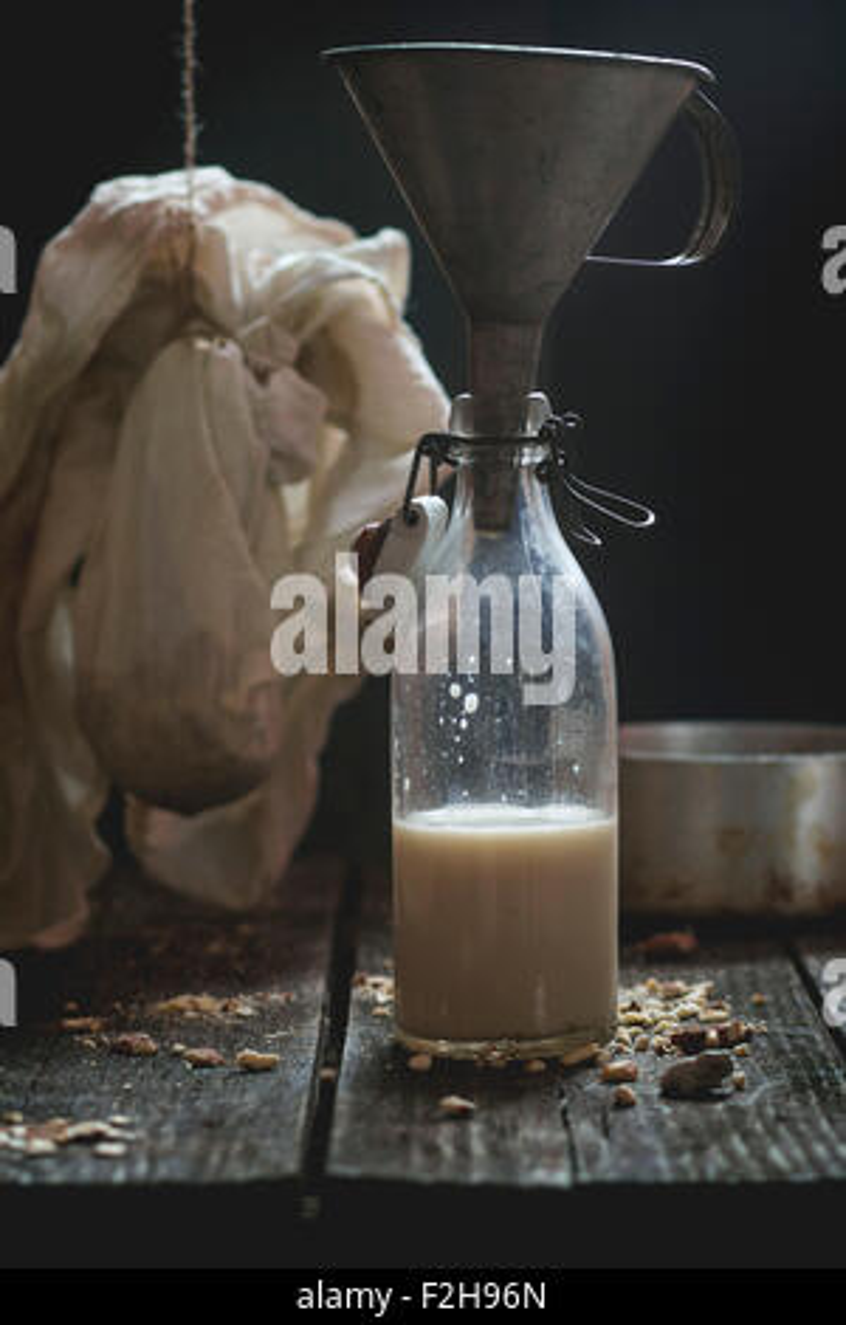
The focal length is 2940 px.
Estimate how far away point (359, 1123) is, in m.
0.897
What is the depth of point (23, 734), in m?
1.149
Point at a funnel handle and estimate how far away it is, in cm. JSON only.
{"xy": [712, 190], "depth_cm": 100.3}
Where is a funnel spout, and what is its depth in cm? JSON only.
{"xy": [503, 373], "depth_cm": 96.5}
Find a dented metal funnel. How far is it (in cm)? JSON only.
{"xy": [525, 176], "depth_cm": 94.4}
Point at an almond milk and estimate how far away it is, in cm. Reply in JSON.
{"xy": [506, 928], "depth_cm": 95.4}
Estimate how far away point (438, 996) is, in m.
0.963
